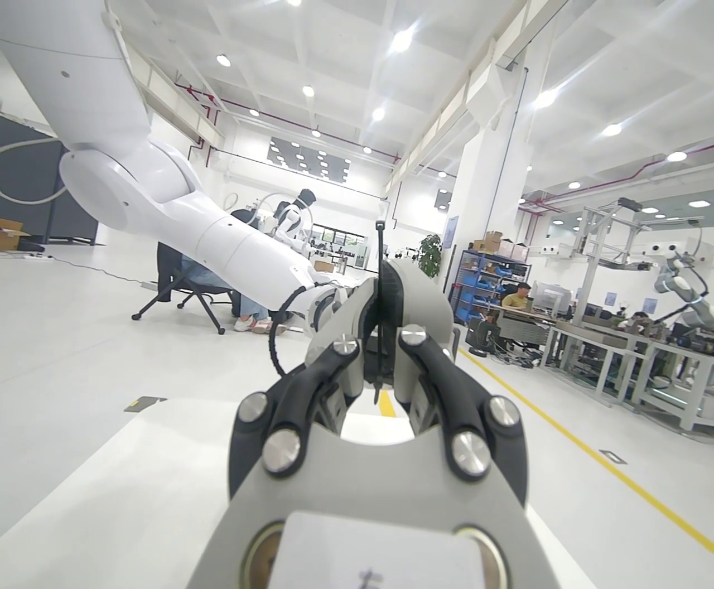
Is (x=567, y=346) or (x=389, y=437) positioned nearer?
(x=389, y=437)

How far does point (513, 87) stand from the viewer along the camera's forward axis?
469.2 cm

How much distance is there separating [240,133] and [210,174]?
141.2cm

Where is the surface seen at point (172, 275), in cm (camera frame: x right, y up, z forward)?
(-167.4, 0.5, 201.9)

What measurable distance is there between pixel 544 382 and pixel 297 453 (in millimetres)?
3851

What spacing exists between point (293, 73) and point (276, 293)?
21.787ft

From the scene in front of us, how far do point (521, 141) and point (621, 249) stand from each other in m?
2.701

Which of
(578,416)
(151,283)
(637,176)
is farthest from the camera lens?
(637,176)

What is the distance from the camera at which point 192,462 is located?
1.049 feet

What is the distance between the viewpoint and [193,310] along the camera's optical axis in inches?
99.48

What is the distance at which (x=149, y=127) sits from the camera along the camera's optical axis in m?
0.327

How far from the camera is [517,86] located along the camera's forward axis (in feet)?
15.350

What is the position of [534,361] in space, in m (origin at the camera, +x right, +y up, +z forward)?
(2.323, -1.267, 3.677)

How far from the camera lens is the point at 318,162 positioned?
23.343 ft

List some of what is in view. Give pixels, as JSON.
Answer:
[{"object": "thin black zip tie", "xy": [381, 251]}]

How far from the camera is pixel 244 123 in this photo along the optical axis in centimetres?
678.9

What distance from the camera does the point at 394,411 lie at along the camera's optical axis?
171.1 cm

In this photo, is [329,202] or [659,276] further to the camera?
[329,202]
